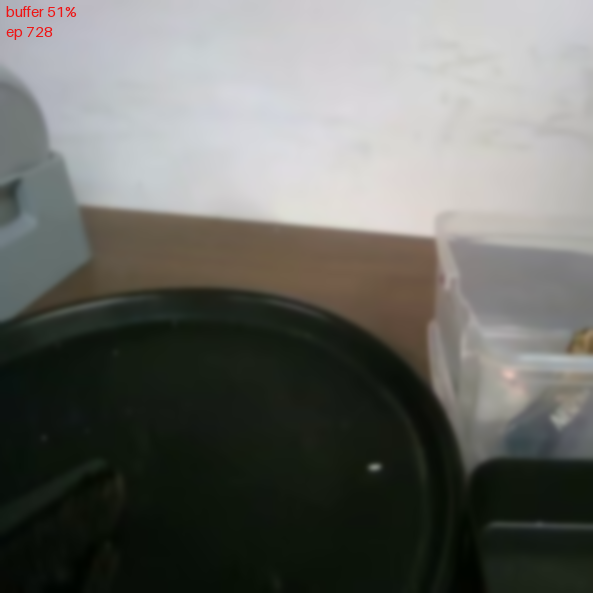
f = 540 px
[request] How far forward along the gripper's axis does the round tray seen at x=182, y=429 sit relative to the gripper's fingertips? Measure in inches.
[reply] 7.6 inches forward.
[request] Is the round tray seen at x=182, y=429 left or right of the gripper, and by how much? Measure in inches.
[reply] 4.7 inches to the left, roughly.
